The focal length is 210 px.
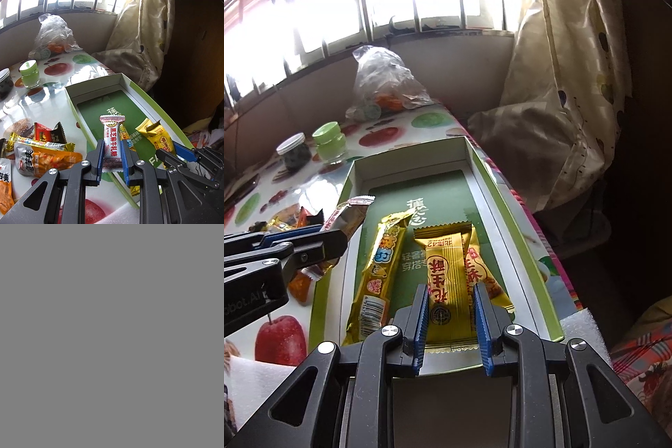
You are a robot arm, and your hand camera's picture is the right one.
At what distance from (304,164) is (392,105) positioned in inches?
9.83

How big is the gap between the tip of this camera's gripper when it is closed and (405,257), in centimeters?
6.0

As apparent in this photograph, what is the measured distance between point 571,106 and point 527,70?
0.216 metres

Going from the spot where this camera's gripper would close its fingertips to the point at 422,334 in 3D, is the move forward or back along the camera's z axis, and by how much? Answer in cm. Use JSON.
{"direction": "back", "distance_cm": 4.5}

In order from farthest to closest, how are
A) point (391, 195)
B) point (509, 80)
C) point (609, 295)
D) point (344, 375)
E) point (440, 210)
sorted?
1. point (609, 295)
2. point (509, 80)
3. point (391, 195)
4. point (440, 210)
5. point (344, 375)

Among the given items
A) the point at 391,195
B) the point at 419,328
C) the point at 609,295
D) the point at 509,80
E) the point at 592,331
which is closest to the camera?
the point at 419,328

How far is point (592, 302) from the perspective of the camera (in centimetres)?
58.0

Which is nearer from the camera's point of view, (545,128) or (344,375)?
(344,375)

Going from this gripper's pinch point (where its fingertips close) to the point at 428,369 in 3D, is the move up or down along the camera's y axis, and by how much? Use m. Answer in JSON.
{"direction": "down", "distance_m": 0.048}

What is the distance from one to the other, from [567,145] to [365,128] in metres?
0.495

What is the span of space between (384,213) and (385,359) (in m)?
0.172

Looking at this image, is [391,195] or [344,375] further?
[391,195]

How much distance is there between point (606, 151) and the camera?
1.287ft

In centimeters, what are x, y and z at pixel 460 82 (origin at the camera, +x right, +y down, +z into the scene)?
(3.9, -43.8, 54.7)

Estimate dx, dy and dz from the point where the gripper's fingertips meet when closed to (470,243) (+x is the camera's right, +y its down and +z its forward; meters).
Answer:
(0.013, -0.031, 0.005)

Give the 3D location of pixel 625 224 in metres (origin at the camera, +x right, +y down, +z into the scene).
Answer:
(0.614, -0.010, 0.544)

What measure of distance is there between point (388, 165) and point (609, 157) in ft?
1.654

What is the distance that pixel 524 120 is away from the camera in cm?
48.0

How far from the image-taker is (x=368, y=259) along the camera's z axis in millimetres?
148

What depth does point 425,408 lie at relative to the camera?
0.095 m

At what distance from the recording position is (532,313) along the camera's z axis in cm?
12.4

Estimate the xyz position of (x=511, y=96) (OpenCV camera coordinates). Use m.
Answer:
(0.192, -0.394, 0.545)

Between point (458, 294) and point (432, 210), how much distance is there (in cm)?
11.6

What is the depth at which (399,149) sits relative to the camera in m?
0.247

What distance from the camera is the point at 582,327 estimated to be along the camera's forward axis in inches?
4.43

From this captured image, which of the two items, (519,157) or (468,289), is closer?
(468,289)

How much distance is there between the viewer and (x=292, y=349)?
0.405ft
